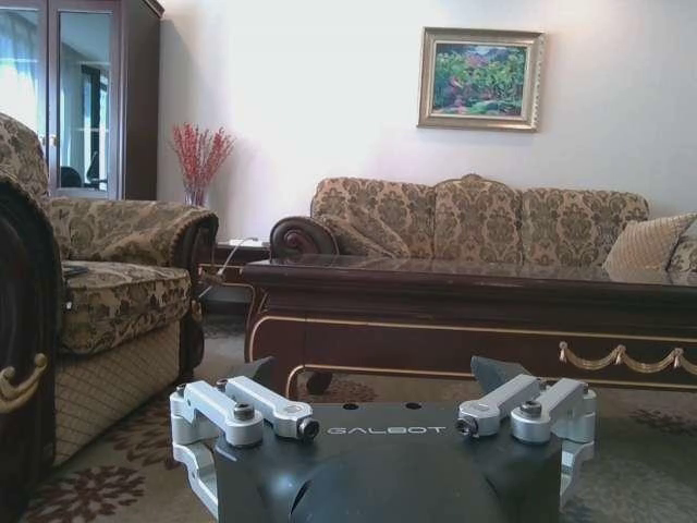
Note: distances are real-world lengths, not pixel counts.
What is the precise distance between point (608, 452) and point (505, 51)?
2.524 meters

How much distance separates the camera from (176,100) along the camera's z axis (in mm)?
2907

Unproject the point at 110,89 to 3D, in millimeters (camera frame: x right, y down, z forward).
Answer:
(-1422, -1057, 2521)

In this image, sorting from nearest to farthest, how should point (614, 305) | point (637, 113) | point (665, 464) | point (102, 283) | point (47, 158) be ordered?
point (614, 305) < point (102, 283) < point (665, 464) < point (47, 158) < point (637, 113)

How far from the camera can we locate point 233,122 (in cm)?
290.2

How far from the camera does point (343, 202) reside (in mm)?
2597

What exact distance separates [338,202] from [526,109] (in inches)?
55.58

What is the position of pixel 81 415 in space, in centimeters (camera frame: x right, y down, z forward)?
(-61.7, 33.9, 97.5)

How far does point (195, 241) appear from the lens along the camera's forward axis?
153.9cm

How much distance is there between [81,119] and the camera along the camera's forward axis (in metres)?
2.580

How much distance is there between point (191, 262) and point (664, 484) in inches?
60.02

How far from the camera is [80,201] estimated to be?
5.096 ft

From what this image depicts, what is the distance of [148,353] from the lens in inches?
50.12

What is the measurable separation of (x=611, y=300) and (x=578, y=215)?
1963 mm

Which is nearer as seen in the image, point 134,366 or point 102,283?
point 102,283

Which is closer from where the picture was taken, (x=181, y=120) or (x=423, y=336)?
(x=423, y=336)

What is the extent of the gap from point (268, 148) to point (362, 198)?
2.637 feet

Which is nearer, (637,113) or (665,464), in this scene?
(665,464)

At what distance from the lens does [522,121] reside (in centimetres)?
281.9

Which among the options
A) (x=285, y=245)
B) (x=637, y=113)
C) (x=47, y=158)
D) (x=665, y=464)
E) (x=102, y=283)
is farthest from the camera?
(x=637, y=113)

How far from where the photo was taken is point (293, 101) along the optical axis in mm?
2877

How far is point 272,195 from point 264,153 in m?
0.293

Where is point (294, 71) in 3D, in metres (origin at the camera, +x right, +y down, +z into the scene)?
(-0.374, -1.320, 2.865)
